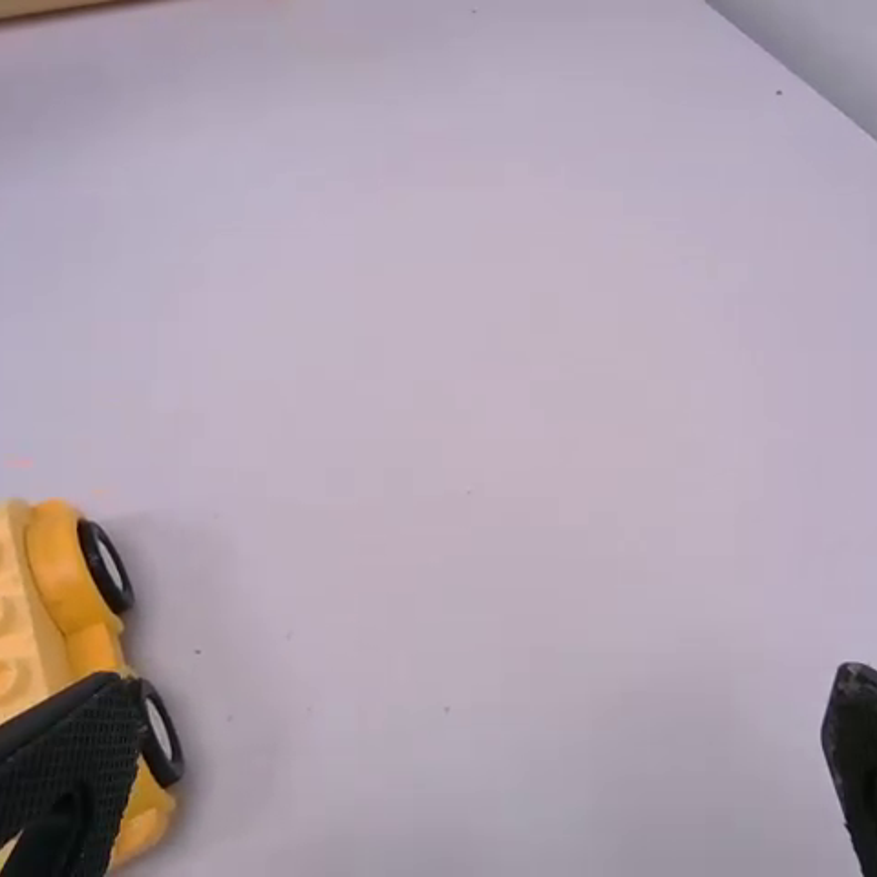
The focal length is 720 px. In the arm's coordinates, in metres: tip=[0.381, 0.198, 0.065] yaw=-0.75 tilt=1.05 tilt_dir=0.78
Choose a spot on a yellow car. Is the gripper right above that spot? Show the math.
Yellow car: pixel (6, 602)
Where the gripper would land: (450, 811)
Error right in the image ≈ -0.100 m
Error up in the image ≈ 0.035 m
Image right, in the arm's axes = (cos(yaw), sin(yaw)) = (cos(-0.75), sin(-0.75)) = (0.732, -0.682)
Image up, in the arm's axes = (-sin(yaw), cos(yaw)) = (0.682, 0.732)
Move = error right × image right + error up × image up = -0.100 × (0.732, -0.682) + 0.035 × (0.682, 0.732) = (-0.049, 0.094) m
Target = tip + move = (0.381, 0.198) + (-0.049, 0.094) = (0.332, 0.292) m
Length of the move = √((-0.049)² + 0.094²) = 0.106 m
Lined up (within 0.02 m)? 0.106 ≥ 0.02, so no
